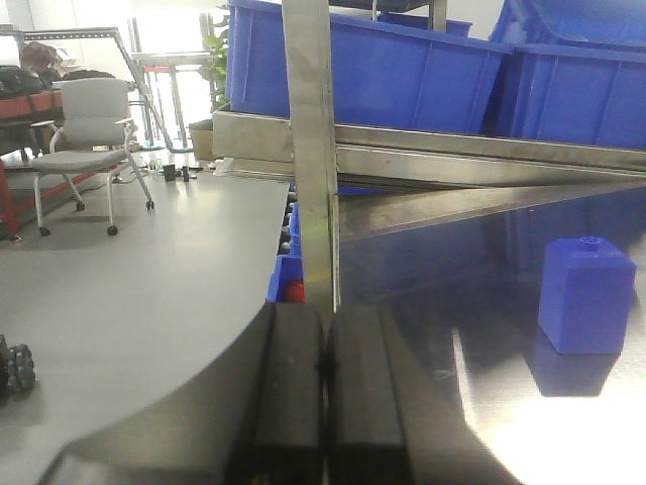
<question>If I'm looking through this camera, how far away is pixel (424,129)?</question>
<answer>Around 85.3 centimetres.</answer>
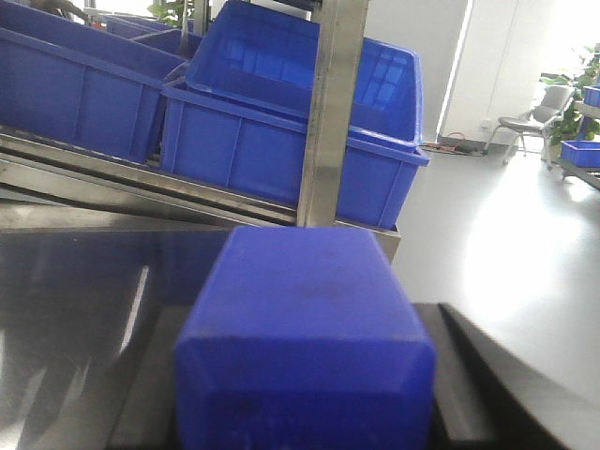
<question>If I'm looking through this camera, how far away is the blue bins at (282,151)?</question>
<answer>Around 81.9 centimetres.</answer>
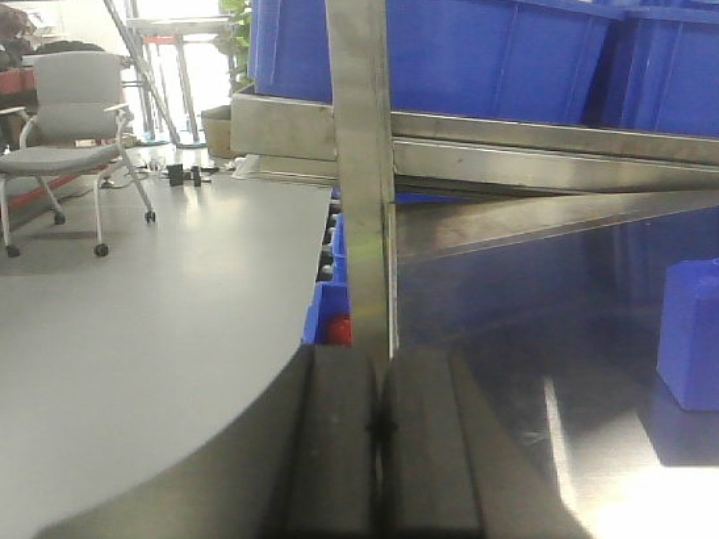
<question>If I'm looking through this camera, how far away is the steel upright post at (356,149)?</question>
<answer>Around 71.3 centimetres.</answer>
